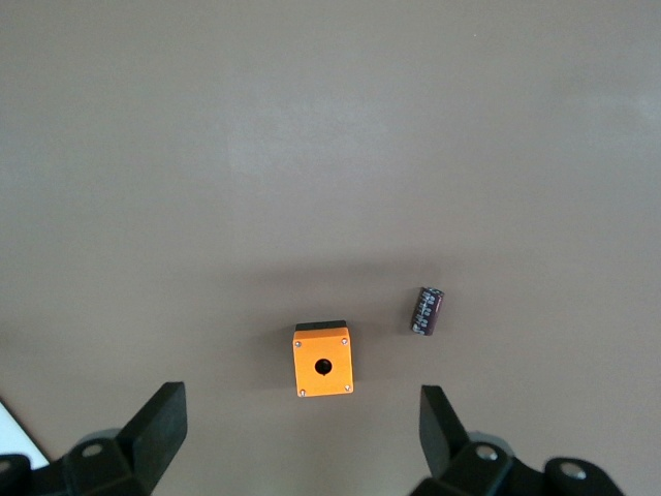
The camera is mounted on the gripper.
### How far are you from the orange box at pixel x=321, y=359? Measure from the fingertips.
0.362 m

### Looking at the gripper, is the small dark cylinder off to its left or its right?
Right

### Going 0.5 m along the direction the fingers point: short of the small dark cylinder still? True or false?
False

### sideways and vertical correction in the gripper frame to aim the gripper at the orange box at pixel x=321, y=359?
Left: 0.001 m; down: 0.122 m

